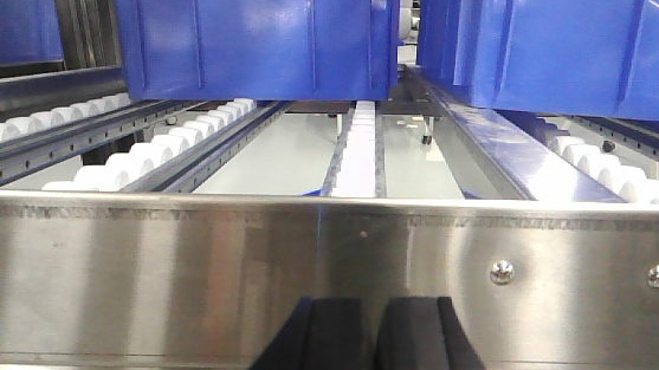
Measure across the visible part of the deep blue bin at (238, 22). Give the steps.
Actual size ≈ 32.4 cm
Edges: (119, 22), (397, 24)
Apparent size = √((397 - 119)² + (24 - 22)²) = 278 px
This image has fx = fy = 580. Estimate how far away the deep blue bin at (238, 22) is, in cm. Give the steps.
Depth = focal length · actual size / apparent size = 580 · 32.4 / 278 = 67.6 cm
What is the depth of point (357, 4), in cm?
67.3
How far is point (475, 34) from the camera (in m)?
0.49
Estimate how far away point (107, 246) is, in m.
0.21
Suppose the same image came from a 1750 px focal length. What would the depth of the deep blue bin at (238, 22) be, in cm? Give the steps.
Depth = focal length · actual size / apparent size = 1750 · 32.4 / 278 = 204.0 cm
